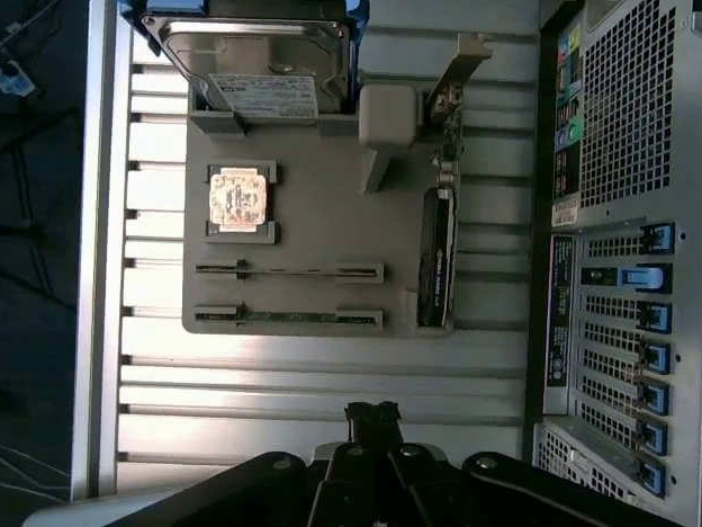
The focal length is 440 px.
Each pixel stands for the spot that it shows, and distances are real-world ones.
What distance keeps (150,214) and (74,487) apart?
23.4 cm

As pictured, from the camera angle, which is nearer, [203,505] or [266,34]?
[203,505]

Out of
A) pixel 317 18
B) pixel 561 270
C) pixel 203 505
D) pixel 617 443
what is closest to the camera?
pixel 203 505

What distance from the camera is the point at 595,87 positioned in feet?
0.974

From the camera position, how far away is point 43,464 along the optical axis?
1.216m

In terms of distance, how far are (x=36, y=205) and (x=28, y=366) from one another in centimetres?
44.2

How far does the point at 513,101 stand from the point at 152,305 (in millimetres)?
344

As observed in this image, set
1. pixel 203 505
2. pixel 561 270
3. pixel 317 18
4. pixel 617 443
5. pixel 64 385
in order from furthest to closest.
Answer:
pixel 64 385 > pixel 561 270 > pixel 617 443 > pixel 317 18 > pixel 203 505

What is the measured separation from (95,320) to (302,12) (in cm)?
29.6

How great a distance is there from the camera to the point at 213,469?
14.18 inches

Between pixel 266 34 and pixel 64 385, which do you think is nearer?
pixel 266 34

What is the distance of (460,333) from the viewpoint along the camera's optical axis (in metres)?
0.364

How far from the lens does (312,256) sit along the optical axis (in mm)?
357

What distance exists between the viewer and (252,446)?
1.183 ft

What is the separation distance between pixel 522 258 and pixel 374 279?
0.427 feet

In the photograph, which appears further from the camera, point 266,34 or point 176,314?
point 176,314

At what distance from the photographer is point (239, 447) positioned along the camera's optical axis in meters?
0.361

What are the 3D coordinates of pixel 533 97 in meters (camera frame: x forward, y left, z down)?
(0.368, -0.153, -0.139)

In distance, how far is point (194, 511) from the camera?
0.261 feet

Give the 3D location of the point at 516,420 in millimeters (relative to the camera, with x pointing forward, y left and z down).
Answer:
(363, -137, 130)

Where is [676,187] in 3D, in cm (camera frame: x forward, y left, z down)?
(21.8, -16.2, -3.8)

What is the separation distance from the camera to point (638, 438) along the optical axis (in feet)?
0.771

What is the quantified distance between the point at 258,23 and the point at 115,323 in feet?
0.886
